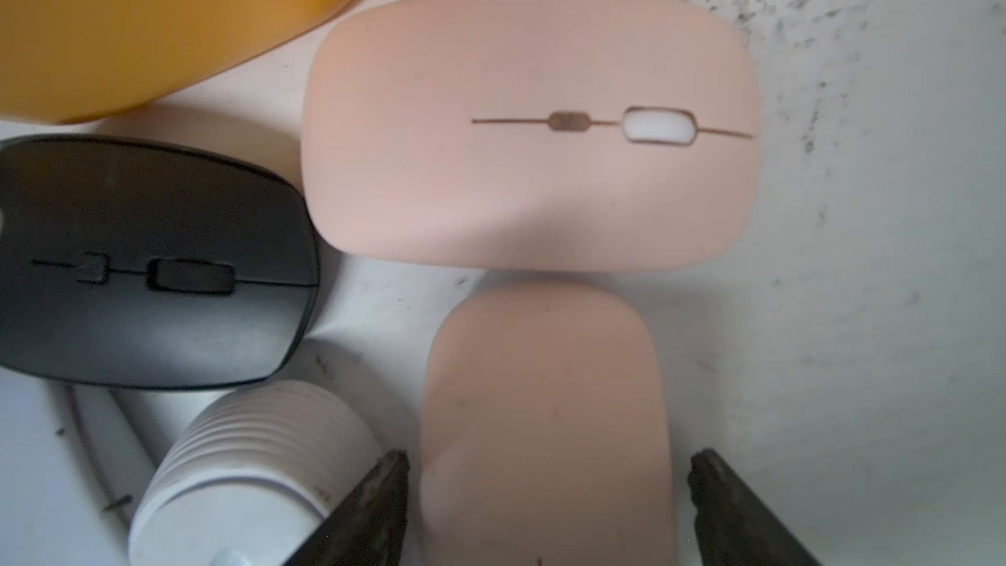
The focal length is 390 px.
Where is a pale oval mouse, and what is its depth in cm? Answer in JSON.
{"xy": [528, 127], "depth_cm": 8.0}
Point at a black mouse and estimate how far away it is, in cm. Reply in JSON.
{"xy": [156, 245], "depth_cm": 9.2}
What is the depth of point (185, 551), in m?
0.09
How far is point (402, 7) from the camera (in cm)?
8.7
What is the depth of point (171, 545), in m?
0.09
